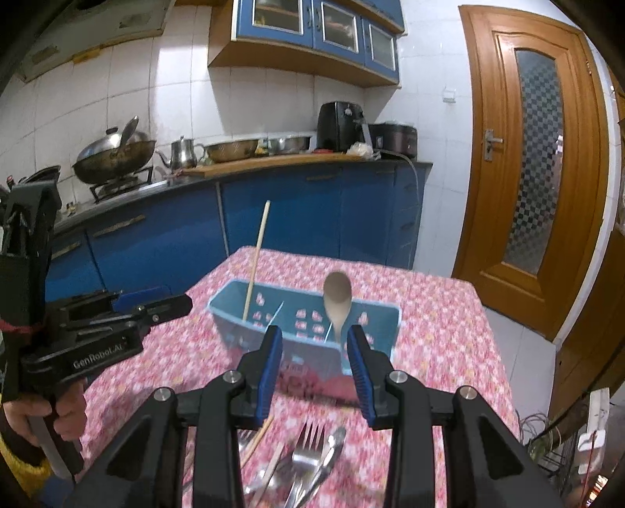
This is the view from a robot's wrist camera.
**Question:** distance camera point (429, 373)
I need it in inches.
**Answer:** 10.6 inches.

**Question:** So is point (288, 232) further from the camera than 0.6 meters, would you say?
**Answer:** Yes.

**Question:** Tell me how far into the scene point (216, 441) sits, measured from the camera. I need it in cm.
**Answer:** 4.9 centimeters.

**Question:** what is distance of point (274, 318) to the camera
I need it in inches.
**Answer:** 11.0 inches.

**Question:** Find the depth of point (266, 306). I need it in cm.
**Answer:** 28.3 centimeters.

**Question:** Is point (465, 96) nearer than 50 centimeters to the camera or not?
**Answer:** No.

